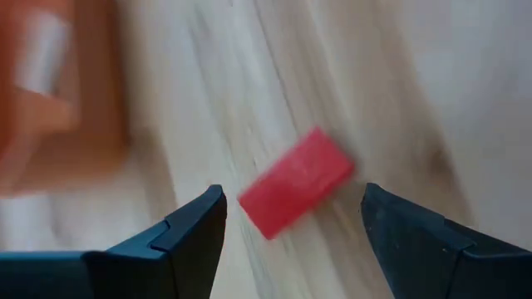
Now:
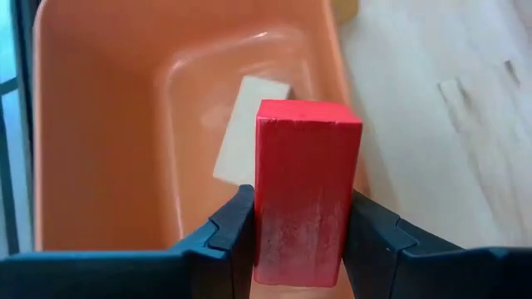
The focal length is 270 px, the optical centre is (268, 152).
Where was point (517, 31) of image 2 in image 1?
out of view
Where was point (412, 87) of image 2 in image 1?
[173, 22]
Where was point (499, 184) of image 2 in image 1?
[216, 87]
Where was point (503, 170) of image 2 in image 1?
[219, 77]
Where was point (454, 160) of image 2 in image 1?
[192, 73]
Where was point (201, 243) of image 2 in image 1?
on the gripper
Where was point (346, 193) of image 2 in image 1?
on the gripper
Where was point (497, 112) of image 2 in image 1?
[220, 34]
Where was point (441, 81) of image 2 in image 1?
[190, 15]
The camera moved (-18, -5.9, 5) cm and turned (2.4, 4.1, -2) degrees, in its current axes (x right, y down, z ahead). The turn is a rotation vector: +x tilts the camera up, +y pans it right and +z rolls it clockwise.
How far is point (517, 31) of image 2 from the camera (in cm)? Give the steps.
Same point in image 1: out of view, so can't triangulate
Depth ≈ 15.7 cm
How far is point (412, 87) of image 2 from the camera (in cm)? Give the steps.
Same point in image 1: (173, 22)
Lens distortion: small
Corrected for the turn = (173, 22) rotated by (-2.4, -4.1, 2) degrees = (157, 29)
Parallax in x = 157 - 412 = -255 px
Pixels from centre = 157 - 268 = -111 px
Depth = (focal length · move right - pixels from centre · move ahead) / parallax = (270 · (-18) - (-111) · 5) / (-255) = (-4860 - (-555)) / (-255) = -4305 / (-255) = 16.9 cm
